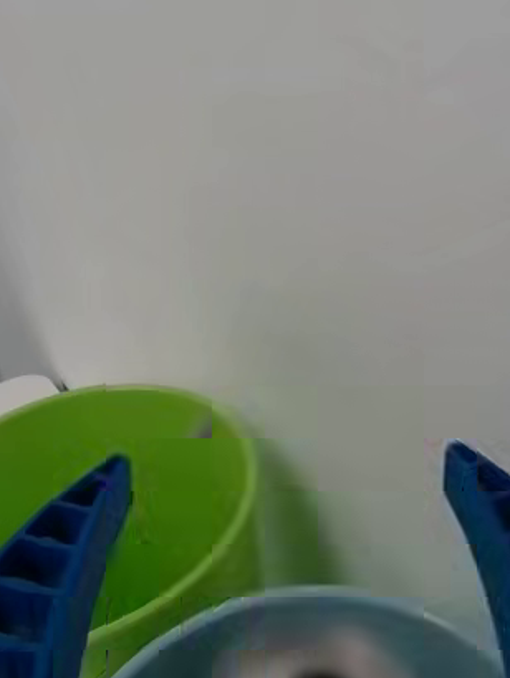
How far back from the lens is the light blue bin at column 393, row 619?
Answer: I'd estimate 9.3 inches.
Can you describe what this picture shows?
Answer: Two blue gripper fingers reach over a pale surface, with a bright green round container at the left and a light blue rounded container at the bottom.
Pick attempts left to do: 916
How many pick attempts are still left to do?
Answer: 916 pick attempts
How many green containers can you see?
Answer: There is one green container.
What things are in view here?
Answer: A green container, a light blue container, two blue gripper fingers and a bit of a white object at the left edge.
